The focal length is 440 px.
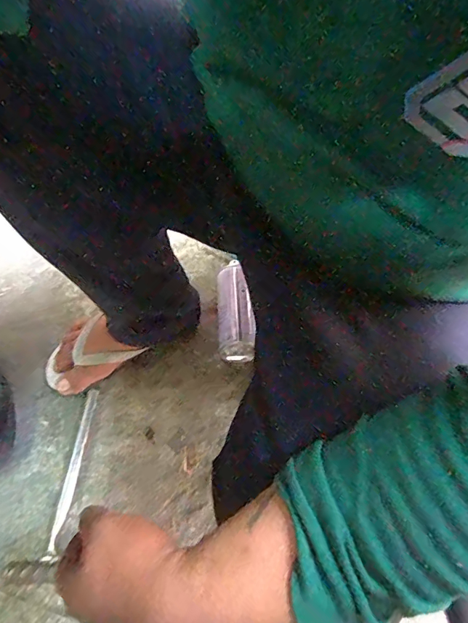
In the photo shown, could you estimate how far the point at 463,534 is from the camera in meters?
0.220

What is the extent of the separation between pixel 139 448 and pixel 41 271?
38.6cm

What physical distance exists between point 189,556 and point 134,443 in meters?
0.413

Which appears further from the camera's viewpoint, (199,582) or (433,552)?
(199,582)

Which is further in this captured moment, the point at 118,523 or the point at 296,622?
the point at 118,523

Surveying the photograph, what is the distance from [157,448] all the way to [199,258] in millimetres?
373

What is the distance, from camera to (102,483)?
2.010 feet

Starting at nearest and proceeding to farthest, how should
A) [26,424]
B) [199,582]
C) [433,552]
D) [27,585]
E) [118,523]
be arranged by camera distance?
[433,552] < [199,582] < [118,523] < [27,585] < [26,424]

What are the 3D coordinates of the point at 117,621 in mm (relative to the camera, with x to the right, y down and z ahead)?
(-67, 178, 250)

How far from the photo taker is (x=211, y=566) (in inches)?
9.58

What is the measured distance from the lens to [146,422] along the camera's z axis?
66.6 centimetres

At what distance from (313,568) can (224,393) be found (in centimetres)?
46.3

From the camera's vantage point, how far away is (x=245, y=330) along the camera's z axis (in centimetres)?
68.8

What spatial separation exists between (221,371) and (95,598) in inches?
17.94

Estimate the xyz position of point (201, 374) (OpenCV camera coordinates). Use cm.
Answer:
(-5.3, 10.2, 70.8)

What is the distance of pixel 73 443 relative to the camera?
63.8 cm

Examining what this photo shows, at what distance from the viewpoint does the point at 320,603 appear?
0.231 metres

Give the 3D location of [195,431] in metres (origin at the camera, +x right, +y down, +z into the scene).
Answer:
(-0.058, 0.182, 0.660)

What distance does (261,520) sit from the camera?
9.83 inches

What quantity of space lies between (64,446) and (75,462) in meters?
0.034

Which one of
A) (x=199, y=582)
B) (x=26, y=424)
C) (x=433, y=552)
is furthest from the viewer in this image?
(x=26, y=424)

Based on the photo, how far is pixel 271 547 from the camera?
0.238 m

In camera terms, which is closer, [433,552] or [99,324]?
[433,552]
